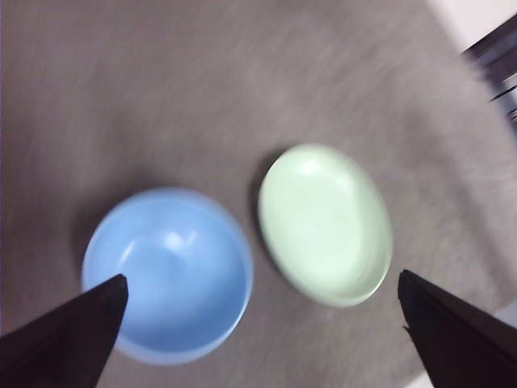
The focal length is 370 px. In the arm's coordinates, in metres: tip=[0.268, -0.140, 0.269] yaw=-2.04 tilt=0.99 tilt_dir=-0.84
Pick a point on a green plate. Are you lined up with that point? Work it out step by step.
Green plate: at (325, 228)
Spot straight below the gripper: (125, 363)
Gap right in the image ≈ 0.212 m
Gap up in the image ≈ 0.164 m
Image right, in the arm's axes = (cos(yaw), sin(yaw)) = (cos(-2.04), sin(-2.04)) = (-0.452, -0.892)
Image up, in the arm's axes = (-sin(yaw), cos(yaw)) = (0.892, -0.452)
Move = gap right * image right + gap up * image up = 0.212 * (-0.452, -0.892) + 0.164 * (0.892, -0.452) = (0.050, -0.263) m
Target = tip + move = (0.268, -0.140) + (0.050, -0.263) = (0.318, -0.403) m
Distance to move = sqrt(0.050^2 + (-0.263)^2) = 0.268 m
Lined up (within 0.02 m)? 0.268 >= 0.02, so no
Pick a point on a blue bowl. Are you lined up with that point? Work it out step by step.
Blue bowl: at (180, 250)
Spot straight below the gripper: (125, 363)
Gap right in the image ≈ 0.029 m
Gap up in the image ≈ 0.100 m
Image right, in the arm's axes = (cos(yaw), sin(yaw)) = (cos(-2.04), sin(-2.04)) = (-0.452, -0.892)
Image up, in the arm's axes = (-sin(yaw), cos(yaw)) = (0.892, -0.452)
Move = gap right * image right + gap up * image up = 0.029 * (-0.452, -0.892) + 0.100 * (0.892, -0.452) = (0.076, -0.071) m
Target = tip + move = (0.268, -0.140) + (0.076, -0.071) = (0.344, -0.211) m
Distance to move = sqrt(0.076^2 + (-0.071)^2) = 0.104 m
Lined up (within 0.02 m)? 0.104 >= 0.02, so no
